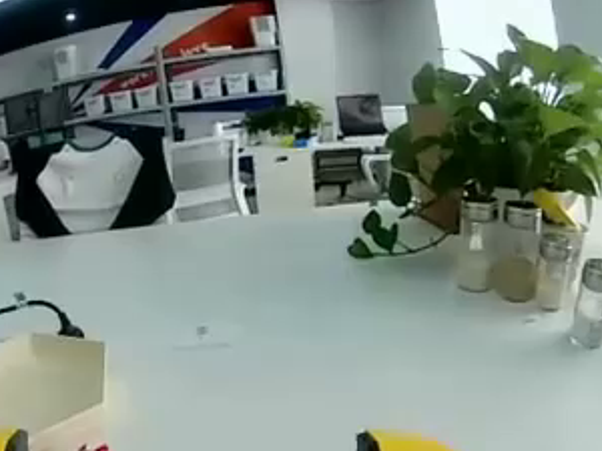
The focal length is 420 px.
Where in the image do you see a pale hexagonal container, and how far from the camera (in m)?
(17, 379), 0.360 m

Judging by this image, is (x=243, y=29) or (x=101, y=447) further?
(x=243, y=29)

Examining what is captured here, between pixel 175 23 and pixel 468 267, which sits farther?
pixel 175 23

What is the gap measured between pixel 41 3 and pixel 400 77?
13.704 feet

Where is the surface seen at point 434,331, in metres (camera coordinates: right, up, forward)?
(0.159, -0.117, 0.462)

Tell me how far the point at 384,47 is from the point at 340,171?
2186mm

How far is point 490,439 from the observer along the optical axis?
0.287 metres

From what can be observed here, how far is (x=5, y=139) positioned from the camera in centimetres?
388.8

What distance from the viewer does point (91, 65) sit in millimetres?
4576

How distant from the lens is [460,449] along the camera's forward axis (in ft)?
0.924

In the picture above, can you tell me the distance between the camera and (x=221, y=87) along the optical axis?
464.6 cm

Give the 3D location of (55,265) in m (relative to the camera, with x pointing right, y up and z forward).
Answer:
(-0.498, -0.081, 0.756)

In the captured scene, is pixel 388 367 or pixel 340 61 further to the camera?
pixel 340 61

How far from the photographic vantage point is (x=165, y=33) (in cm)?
466.1

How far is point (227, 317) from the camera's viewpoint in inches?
20.60

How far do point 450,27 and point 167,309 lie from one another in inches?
150.29

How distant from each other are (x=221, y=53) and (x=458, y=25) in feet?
8.813

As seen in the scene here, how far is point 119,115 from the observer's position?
4.583 meters
